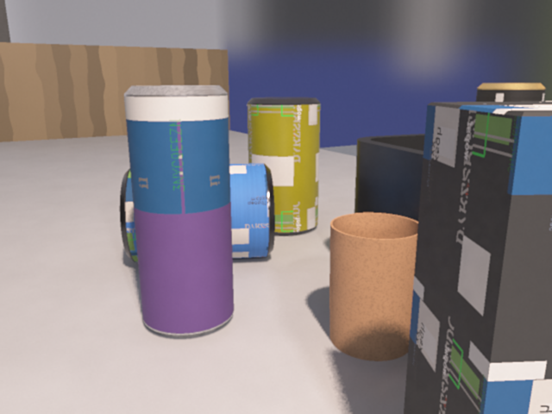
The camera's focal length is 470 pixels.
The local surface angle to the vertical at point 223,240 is 0 deg.
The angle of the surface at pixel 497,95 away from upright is 0 deg.
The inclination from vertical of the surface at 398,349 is 2 deg.
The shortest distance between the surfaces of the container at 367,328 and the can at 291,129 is 15 centimeters.
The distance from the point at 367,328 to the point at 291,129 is 21 centimeters.
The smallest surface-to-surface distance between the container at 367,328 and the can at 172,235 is 6 centimeters.
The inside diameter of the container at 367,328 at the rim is 4 centimeters.
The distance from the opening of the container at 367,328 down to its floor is 6 centimeters.
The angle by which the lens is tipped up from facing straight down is 75 deg.
